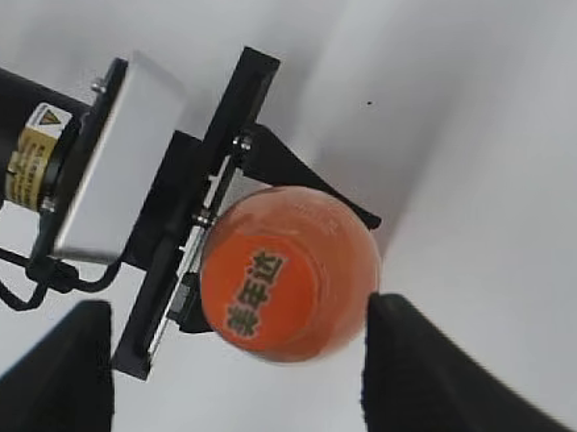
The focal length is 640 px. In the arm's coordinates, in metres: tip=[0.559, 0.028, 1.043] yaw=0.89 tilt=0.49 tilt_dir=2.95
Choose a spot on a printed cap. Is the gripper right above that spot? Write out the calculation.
Printed cap: pixel (257, 279)
Where the gripper would land: (275, 316)
Error right in the picture ≈ -0.005 m
Error up in the picture ≈ 0.009 m
Picture right, in the arm's axes = (cos(yaw), sin(yaw)) = (cos(0.89), sin(0.89)) = (0.629, 0.777)
Picture up, in the arm's axes = (-sin(yaw), cos(yaw)) = (-0.777, 0.629)
Move = error right · picture right + error up · picture up = -0.005 · (0.629, 0.777) + 0.009 · (-0.777, 0.629) = (-0.010, 0.002) m
Goal = tip + move = (0.559, 0.028) + (-0.010, 0.002) = (0.549, 0.030) m
Distance to move = √((-0.010)² + 0.002²) = 0.010 m
Lined up (within 0.02 m)? 0.010 < 0.02, so yes
